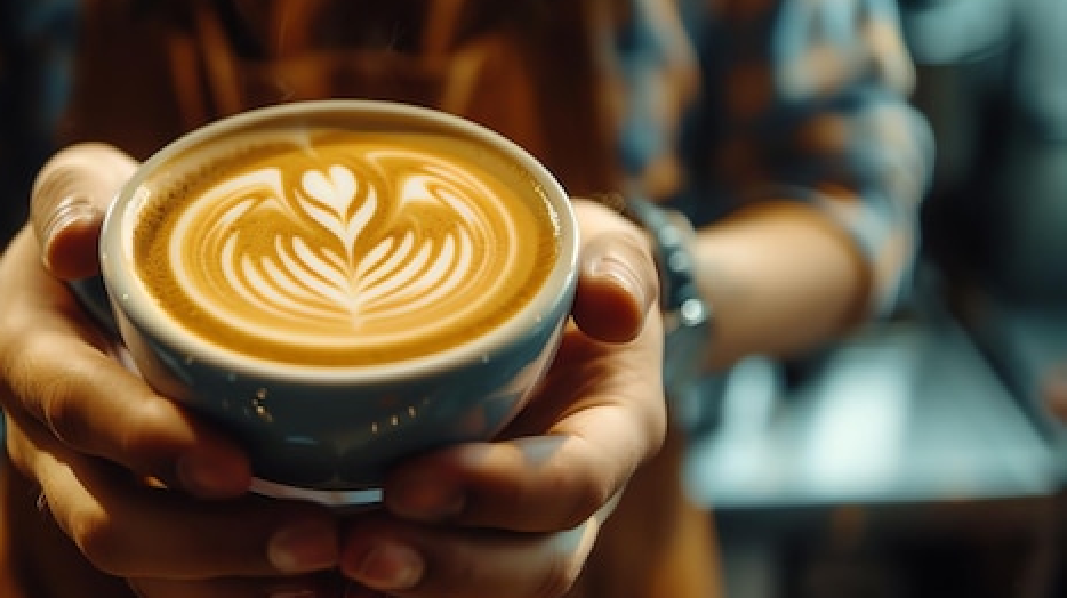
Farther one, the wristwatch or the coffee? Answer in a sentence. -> The wristwatch is the more distant one.
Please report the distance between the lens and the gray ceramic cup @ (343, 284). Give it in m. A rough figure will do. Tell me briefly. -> Approximately 0.51 metres.
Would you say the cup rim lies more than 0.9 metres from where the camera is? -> no
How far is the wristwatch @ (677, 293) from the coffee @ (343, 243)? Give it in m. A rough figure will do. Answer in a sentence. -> It comes to 0.16 metres.
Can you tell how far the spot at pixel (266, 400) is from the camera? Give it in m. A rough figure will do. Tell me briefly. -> Approximately 0.47 metres.
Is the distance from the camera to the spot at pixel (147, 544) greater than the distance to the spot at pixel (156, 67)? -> no
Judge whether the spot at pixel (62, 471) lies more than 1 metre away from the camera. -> no
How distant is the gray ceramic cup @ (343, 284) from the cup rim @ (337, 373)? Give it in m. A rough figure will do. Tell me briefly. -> Close to 0.05 metres.
